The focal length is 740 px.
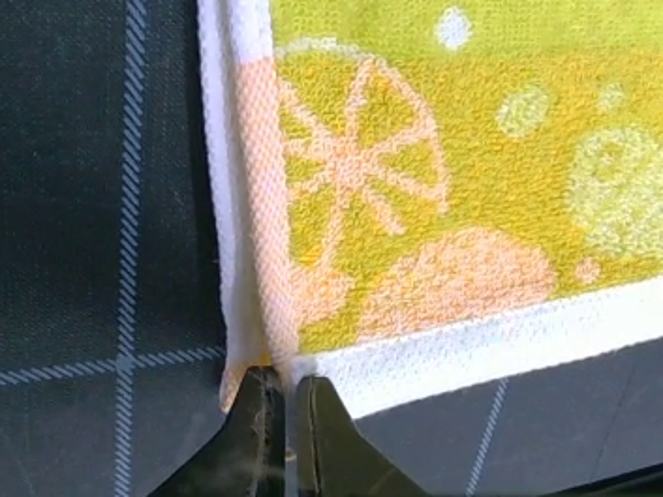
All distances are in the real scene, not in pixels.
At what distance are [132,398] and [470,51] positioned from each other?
97 mm

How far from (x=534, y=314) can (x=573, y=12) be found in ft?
0.230

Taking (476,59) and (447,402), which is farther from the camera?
(447,402)

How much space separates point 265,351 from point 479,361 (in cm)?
5.7

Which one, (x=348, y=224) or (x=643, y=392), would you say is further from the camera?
(x=643, y=392)

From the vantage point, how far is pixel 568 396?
21.7 cm

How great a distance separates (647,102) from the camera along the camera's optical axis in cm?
17.2

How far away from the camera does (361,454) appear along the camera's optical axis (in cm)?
9.8

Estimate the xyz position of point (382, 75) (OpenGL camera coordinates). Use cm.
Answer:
(0.9, 3.2, -14.0)

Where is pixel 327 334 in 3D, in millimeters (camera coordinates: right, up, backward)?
(-1, -18, -156)

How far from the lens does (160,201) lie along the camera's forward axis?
13.5 cm

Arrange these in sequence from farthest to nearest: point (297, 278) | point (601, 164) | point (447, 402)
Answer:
point (447, 402), point (601, 164), point (297, 278)

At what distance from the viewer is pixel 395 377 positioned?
17.0 cm

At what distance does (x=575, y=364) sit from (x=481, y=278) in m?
0.062

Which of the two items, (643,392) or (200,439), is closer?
(200,439)

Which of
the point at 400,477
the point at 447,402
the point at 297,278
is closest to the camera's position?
the point at 400,477

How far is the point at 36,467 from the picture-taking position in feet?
0.476

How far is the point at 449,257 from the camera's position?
163mm

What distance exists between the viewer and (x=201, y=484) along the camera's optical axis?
8.7 centimetres

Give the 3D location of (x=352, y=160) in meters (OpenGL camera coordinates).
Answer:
(0.004, 0.017, -0.143)

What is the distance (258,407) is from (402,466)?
0.088 metres

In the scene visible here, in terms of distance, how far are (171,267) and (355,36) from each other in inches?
2.15

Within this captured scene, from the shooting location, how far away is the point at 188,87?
130mm
